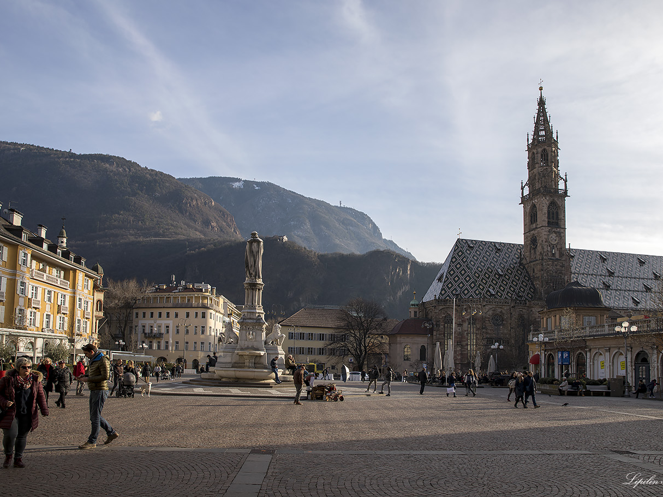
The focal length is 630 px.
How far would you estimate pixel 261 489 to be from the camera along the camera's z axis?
8.25 m

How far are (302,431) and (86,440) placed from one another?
15.7 feet

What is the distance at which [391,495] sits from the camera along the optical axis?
821 cm

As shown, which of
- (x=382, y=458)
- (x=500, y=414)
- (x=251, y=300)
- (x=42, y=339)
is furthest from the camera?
(x=42, y=339)

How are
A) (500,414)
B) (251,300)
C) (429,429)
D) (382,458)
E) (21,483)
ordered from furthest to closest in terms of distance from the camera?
1. (251,300)
2. (500,414)
3. (429,429)
4. (382,458)
5. (21,483)

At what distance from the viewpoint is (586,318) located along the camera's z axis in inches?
2560

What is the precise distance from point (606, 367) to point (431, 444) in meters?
41.1

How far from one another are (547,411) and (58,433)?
1761 cm

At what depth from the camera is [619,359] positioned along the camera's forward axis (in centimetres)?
4755

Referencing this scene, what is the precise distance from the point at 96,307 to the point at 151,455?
64977 millimetres

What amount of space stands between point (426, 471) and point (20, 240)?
4269cm

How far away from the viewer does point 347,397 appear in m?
29.5

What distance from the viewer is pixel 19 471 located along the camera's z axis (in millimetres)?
9074

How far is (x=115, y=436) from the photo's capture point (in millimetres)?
11589

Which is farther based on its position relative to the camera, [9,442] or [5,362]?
[5,362]

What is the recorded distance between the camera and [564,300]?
216ft

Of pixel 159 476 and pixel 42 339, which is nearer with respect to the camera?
pixel 159 476

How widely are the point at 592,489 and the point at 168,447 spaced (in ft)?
23.8

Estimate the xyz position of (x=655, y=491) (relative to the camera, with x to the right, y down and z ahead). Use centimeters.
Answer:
(457, 343, 875)

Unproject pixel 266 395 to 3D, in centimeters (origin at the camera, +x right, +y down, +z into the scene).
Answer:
(-271, 609, 2605)

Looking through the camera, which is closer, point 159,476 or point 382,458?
point 159,476

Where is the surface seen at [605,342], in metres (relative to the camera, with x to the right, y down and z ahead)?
(21.55, 7.41, 48.81)

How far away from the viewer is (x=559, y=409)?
24700 millimetres
